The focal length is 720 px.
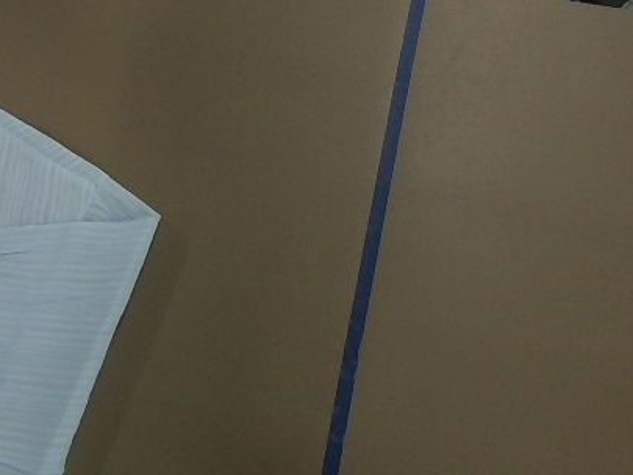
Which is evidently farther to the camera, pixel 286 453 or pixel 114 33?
pixel 114 33

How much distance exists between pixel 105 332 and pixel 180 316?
47 millimetres

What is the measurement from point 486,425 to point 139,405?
0.696 ft

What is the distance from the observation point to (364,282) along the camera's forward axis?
46.9cm

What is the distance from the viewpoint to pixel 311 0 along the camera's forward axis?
51.2cm

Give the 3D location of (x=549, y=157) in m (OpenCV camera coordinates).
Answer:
(0.154, -0.054, 0.488)

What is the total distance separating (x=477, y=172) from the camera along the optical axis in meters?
0.485

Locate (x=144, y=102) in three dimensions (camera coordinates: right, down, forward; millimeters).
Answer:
(-120, -94, 494)

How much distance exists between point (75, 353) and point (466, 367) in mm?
242

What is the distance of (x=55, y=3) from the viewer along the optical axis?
0.509 metres

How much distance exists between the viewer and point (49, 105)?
1.616ft

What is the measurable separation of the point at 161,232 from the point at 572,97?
0.957 feet

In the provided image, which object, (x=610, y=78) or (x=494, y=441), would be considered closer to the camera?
(x=494, y=441)

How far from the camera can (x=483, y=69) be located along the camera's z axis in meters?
0.502

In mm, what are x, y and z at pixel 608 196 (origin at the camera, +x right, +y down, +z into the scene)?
(190, -27, 483)

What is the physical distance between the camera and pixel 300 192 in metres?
0.481

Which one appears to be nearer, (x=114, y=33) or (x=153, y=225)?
(x=153, y=225)

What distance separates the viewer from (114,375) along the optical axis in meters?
0.453

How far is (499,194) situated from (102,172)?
26.5cm

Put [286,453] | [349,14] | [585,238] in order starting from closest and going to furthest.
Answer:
[286,453] < [585,238] < [349,14]

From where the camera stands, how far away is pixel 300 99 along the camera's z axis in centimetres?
49.6

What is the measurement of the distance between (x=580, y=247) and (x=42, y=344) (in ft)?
1.140

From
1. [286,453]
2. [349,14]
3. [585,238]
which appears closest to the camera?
[286,453]
